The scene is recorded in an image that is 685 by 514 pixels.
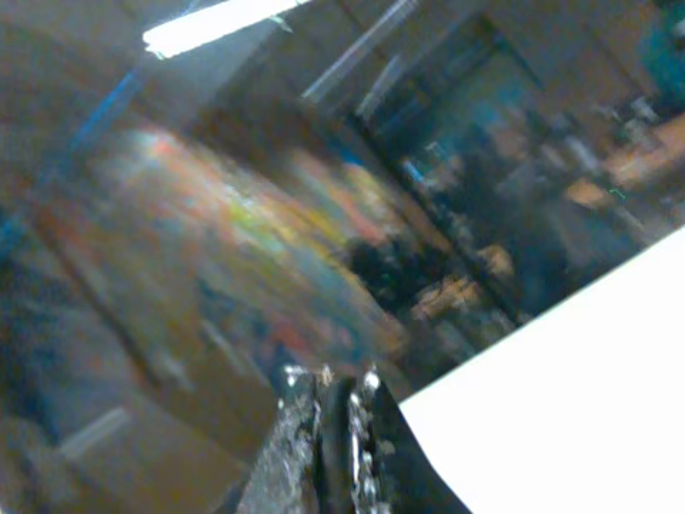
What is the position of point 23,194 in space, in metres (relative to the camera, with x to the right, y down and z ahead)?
(-0.945, -0.184, 1.345)

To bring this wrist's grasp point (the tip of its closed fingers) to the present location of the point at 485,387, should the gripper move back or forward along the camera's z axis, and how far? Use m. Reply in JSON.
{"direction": "forward", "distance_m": 0.391}

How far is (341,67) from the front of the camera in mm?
3119

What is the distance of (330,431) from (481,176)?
277.9 cm

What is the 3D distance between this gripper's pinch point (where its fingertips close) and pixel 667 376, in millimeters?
460

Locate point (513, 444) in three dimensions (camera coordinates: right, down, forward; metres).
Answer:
(0.178, 0.196, 0.484)

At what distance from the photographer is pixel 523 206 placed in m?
2.515

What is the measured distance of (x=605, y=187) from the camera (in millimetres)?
2296

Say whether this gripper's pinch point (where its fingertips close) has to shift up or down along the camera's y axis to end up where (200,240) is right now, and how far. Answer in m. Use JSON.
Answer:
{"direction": "up", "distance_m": 0.101}

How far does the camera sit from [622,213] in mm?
2258

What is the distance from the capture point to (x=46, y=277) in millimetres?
1215

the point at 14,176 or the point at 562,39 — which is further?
the point at 562,39

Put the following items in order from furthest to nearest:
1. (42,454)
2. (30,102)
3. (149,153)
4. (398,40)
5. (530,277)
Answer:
1. (398,40)
2. (530,277)
3. (149,153)
4. (30,102)
5. (42,454)

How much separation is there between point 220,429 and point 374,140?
2.207m

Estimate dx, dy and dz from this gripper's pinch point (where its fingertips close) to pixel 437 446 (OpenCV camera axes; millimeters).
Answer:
(105, 172, 412)

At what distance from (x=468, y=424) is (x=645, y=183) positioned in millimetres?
2229

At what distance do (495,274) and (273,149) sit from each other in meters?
1.542

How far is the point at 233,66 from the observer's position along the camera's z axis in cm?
269.2

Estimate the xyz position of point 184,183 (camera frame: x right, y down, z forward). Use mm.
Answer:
(-704, -328, 2052)

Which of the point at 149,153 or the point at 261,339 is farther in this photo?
the point at 149,153

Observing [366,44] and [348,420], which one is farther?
[366,44]

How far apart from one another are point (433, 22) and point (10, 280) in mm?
2752

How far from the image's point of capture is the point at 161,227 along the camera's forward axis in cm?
174.1

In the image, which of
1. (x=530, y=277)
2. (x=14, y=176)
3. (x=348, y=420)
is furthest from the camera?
(x=530, y=277)

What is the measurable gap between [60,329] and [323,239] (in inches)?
72.36

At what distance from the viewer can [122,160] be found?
1.818m

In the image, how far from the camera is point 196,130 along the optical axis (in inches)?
94.95
